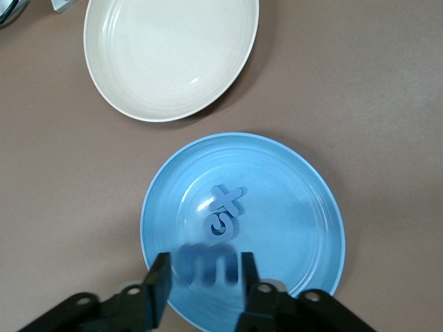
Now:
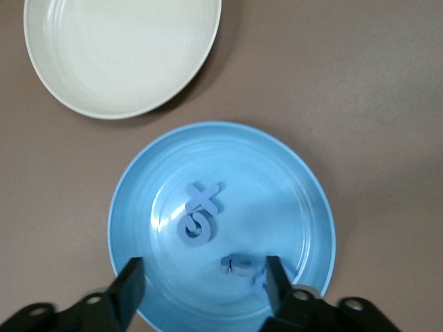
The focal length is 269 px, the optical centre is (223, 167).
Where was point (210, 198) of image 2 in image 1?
[232, 201]
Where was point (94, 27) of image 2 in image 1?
[142, 35]
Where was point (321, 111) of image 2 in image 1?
[345, 129]
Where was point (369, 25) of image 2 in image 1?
[401, 48]
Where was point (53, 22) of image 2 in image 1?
[107, 30]
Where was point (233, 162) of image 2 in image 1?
[257, 170]
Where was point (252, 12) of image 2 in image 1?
[287, 30]
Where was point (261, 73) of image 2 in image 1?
[291, 89]
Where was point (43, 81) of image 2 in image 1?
[96, 83]
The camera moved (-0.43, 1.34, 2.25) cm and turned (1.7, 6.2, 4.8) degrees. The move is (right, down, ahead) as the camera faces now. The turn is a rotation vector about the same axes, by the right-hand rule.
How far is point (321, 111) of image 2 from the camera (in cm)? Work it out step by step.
In image 1: (345, 129)
Lens distortion: small
Corrected for the turn = (345, 129) rotated by (-1.7, -6.2, -4.8) degrees = (308, 130)
Parallax in y = 130 − 111 = 19 px
Pixels from centre = 130 − 167 = -37 px
Depth = (focal length × move down − pixels from centre × move ahead) ÷ parallax = (269 × 1.34 − (-37) × 2.25) ÷ 19 = (360.46 − (-83.25)) ÷ 19 = 443.71 ÷ 19 = 23.4 cm
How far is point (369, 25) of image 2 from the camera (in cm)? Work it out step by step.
In image 1: (401, 48)
Lens distortion: small
Corrected for the turn = (401, 48) rotated by (-1.7, -6.2, -4.8) degrees = (351, 52)
Parallax in y = 52 − 25 = 27 px
Pixels from centre = 52 − 167 = -115 px
Depth = (focal length × move down − pixels from centre × move ahead) ÷ parallax = (269 × 1.34 − (-115) × 2.25) ÷ 27 = (360.46 − (-258.75)) ÷ 27 = 619.21 ÷ 27 = 22.9 cm
